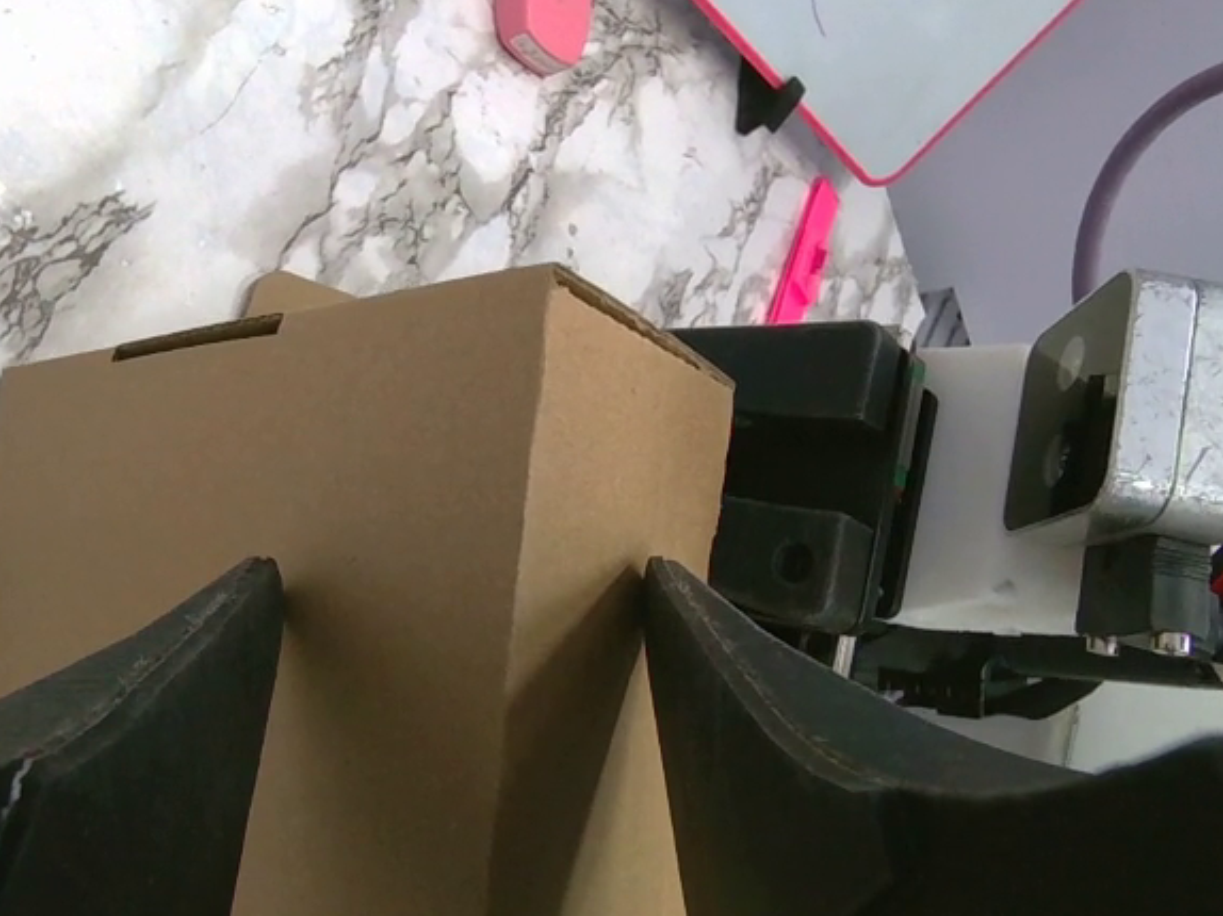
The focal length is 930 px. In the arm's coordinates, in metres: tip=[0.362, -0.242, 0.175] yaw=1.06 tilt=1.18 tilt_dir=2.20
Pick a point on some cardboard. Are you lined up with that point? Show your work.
Cardboard: pixel (448, 442)
Spot straight below the gripper: (460, 579)
Gap right in the image ≈ -0.014 m
Gap up in the image ≈ 0.019 m
Image right, in the arm's axes = (cos(yaw), sin(yaw)) = (cos(1.06), sin(1.06)) = (0.489, 0.872)
Image up, in the arm's axes = (-sin(yaw), cos(yaw)) = (-0.872, 0.489)
Move = gap right × image right + gap up × image up = -0.014 × (0.489, 0.872) + 0.019 × (-0.872, 0.489) = (-0.023, -0.003) m
Target = tip + move = (0.362, -0.242) + (-0.023, -0.003) = (0.339, -0.245) m
Length of the move = √((-0.023)² + (-0.003)²) = 0.023 m
Lined up (within 0.02 m)? 0.023 ≥ 0.02, so no
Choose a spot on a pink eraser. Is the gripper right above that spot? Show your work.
Pink eraser: pixel (537, 9)
Spot straight below the gripper: (460, 579)
Gap right in the image ≈ 0.169 m
Gap up in the image ≈ 0.241 m
Image right, in the arm's axes = (cos(yaw), sin(yaw)) = (cos(1.06), sin(1.06)) = (0.489, 0.872)
Image up, in the arm's axes = (-sin(yaw), cos(yaw)) = (-0.872, 0.489)
Move = gap right × image right + gap up × image up = 0.169 × (0.489, 0.872) + 0.241 × (-0.872, 0.489) = (-0.128, 0.265) m
Target = tip + move = (0.362, -0.242) + (-0.128, 0.265) = (0.234, 0.023) m
Length of the move = √((-0.128)² + 0.265²) = 0.294 m
Lined up (within 0.02 m)? 0.294 ≥ 0.02, so no
